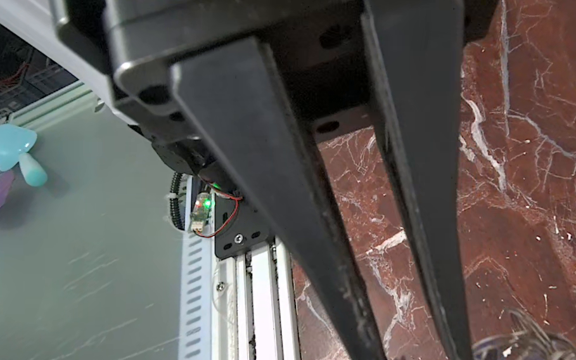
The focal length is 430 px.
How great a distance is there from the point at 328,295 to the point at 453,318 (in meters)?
0.028

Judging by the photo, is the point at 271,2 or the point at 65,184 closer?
the point at 271,2

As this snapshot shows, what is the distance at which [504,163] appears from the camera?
15.24 inches

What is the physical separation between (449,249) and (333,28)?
0.053m

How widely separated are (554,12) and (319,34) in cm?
47.8

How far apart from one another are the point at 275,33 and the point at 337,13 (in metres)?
0.014

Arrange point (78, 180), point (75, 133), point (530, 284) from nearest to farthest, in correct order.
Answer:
point (530, 284), point (78, 180), point (75, 133)

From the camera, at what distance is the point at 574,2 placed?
1.415 ft

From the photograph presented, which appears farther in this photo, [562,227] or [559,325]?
[562,227]

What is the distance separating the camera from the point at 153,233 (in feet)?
1.921

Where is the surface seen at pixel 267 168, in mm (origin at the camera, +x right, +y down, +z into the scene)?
(-3, -2, 91)

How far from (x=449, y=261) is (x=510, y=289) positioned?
0.297 m

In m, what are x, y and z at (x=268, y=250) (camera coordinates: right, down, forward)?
(-0.016, 0.072, 0.484)

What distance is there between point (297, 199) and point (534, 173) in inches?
14.18

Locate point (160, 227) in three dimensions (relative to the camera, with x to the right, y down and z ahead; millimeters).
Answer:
(-148, 55, 583)

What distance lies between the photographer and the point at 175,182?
23.62 inches

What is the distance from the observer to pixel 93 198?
67.8 cm

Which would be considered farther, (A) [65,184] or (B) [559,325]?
(A) [65,184]

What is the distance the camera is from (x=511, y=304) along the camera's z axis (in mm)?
327

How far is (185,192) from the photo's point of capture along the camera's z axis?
1.935 ft

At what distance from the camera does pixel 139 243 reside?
0.588 meters

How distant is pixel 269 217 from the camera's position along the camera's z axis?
0.092 m

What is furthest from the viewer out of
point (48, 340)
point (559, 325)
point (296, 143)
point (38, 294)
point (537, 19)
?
point (38, 294)
